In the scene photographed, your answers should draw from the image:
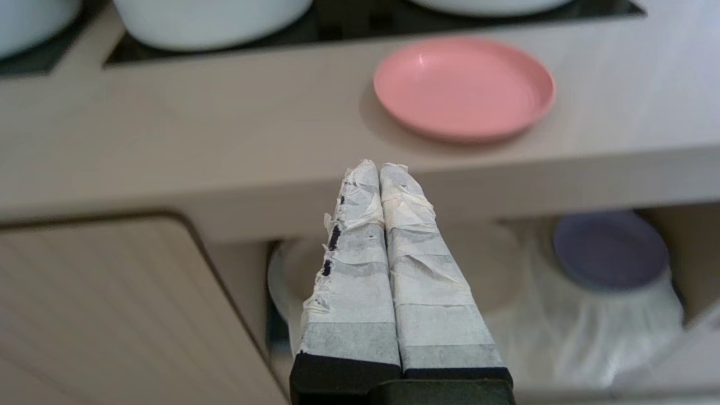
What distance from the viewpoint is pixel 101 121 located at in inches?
20.07

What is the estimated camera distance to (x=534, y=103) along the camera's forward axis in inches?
18.40

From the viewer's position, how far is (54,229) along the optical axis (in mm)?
444

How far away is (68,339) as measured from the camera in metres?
0.638

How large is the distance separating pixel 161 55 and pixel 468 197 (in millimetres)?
494

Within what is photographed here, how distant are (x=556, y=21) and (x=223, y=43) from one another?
48.6 centimetres

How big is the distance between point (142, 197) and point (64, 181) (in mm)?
104

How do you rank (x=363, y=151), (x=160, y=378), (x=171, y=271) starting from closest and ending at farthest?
(x=363, y=151)
(x=171, y=271)
(x=160, y=378)

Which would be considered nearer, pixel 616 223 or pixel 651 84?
pixel 651 84

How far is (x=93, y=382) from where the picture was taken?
0.770m

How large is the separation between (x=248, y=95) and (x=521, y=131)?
1.084ft

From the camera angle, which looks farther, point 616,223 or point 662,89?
point 616,223

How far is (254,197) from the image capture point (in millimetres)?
428

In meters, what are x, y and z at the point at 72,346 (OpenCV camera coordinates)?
(-0.475, 0.238, 0.657)

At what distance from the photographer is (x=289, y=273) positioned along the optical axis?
32.38 inches

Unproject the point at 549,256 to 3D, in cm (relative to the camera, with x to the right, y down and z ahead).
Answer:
(37.1, 10.5, 81.9)

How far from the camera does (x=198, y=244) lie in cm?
47.4

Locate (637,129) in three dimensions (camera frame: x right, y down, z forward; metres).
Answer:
(0.294, -0.078, 0.446)

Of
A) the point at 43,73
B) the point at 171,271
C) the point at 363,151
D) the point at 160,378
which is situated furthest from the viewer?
the point at 160,378

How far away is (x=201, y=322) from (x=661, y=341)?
83.8 cm

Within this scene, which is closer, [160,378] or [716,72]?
[716,72]

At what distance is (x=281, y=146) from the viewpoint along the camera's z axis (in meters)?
0.456

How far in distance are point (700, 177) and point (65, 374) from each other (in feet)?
3.346
